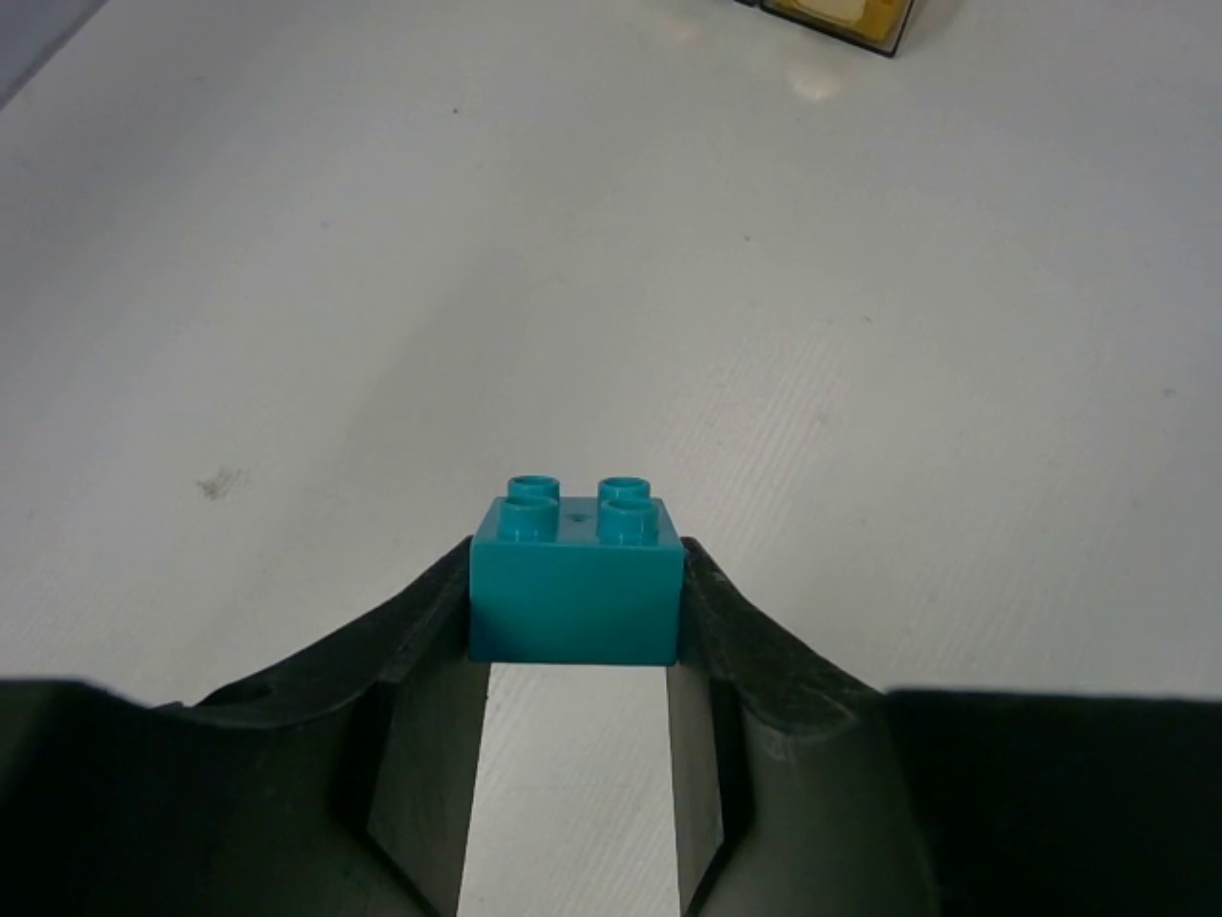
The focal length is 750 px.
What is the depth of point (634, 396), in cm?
33.5
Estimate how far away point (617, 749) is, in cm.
29.1
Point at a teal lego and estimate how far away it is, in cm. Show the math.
Position in the image: (575, 574)
Edge pixels: (470, 567), (682, 573)
Apparent size = √((682 - 470)² + (573 - 567)²) = 212 px
Actual size ≈ 3.1 cm
Distance from the camera = focal length × actual size / apparent size = 750 × 3.1 / 212 = 11.0 cm
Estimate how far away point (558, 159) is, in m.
0.377
